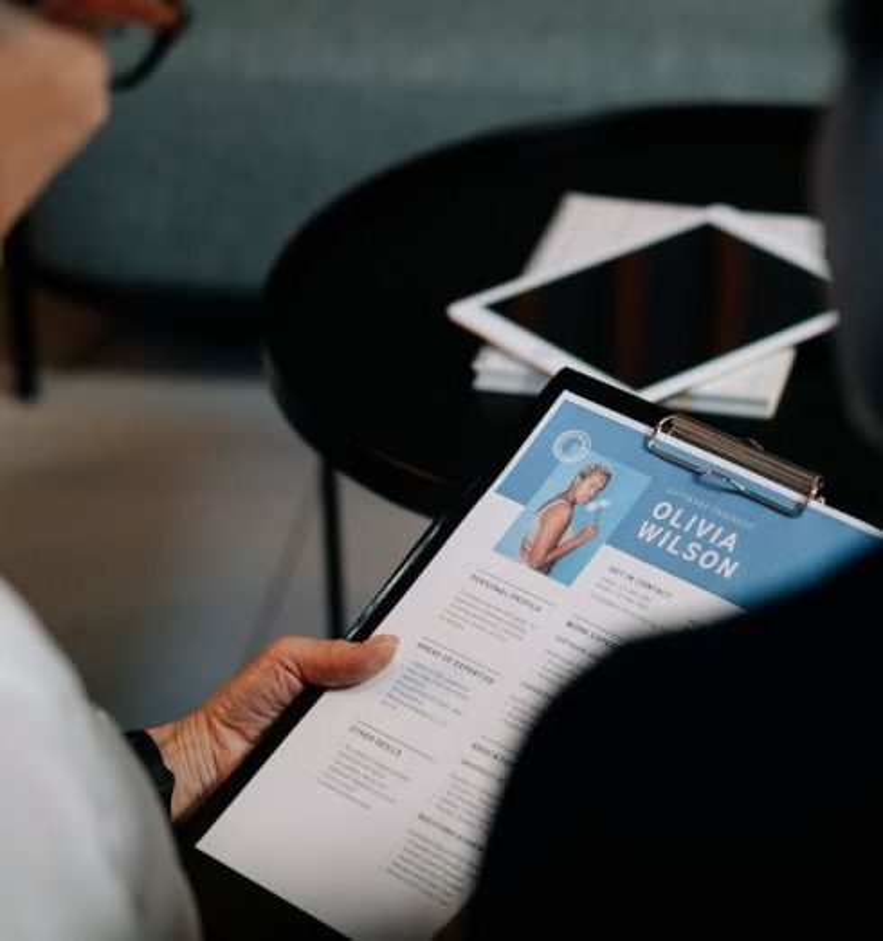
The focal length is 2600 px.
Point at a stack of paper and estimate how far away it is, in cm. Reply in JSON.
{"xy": [629, 222], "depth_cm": 187.0}
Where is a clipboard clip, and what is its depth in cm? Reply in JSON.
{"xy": [737, 456], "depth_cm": 143.7}
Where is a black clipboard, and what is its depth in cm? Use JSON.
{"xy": [665, 440], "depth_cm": 144.4}
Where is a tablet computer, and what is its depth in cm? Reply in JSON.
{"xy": [662, 307], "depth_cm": 178.6}
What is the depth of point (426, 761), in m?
1.34
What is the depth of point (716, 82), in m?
2.30
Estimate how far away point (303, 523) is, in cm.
233.5
